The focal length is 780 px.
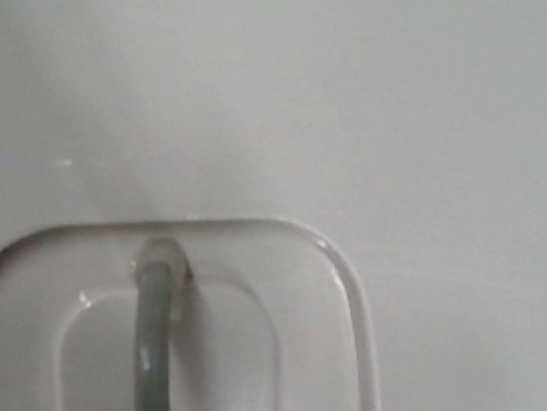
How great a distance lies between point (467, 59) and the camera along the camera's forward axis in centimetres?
17.5

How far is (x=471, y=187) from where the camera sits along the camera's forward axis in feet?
0.588

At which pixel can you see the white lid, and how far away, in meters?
(361, 43), 0.167 meters

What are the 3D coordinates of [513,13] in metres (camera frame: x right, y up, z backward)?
(0.051, 0.041, -0.176)

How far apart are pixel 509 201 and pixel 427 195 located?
0.069ft

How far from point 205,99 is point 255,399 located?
6.5cm

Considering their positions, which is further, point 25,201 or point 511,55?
point 511,55

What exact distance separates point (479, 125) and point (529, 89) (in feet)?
0.046

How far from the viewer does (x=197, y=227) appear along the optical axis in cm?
16.3

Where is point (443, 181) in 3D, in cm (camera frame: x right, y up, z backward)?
(3.7, 0.5, -17.7)

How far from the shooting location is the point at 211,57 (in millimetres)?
157

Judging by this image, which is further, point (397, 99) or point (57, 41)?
point (397, 99)

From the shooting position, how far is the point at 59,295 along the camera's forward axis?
0.153 metres

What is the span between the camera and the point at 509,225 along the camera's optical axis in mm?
184

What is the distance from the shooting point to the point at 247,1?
15.8cm

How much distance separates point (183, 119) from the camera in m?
0.156
